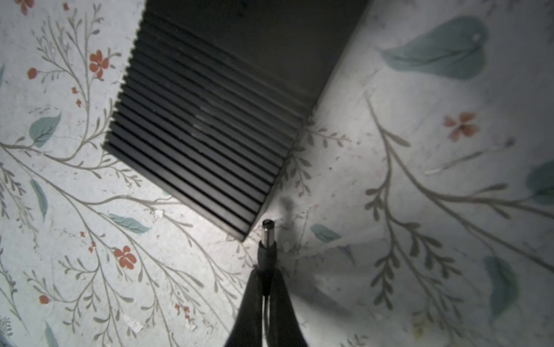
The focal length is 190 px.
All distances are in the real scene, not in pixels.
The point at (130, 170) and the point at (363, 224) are 12.2 centimetres apart.
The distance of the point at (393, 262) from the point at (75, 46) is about 18.8 centimetres.
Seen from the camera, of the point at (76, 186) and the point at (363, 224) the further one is the point at (76, 186).
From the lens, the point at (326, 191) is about 8.6 centimetres away.
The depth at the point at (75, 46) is 10.4 centimetres.
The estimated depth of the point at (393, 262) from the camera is 8.4 centimetres.
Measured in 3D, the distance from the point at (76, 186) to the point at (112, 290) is 6.6 centimetres.
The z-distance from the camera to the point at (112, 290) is 12.7 centimetres.
